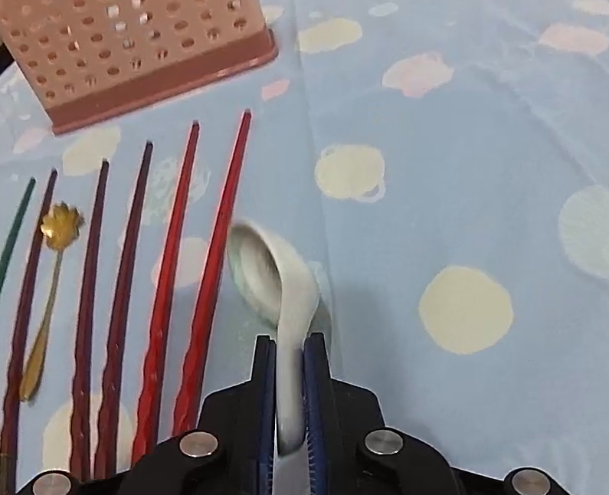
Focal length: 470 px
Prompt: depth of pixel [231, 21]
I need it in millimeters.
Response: 289 millimeters from the camera.

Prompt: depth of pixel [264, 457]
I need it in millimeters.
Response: 71 millimeters from the camera.

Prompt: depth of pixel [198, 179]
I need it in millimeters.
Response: 245 millimeters from the camera.

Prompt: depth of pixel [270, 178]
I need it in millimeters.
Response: 230 millimeters from the camera.

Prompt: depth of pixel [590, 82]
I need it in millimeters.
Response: 217 millimeters from the camera.

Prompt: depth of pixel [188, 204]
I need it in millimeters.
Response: 234 millimeters from the camera.

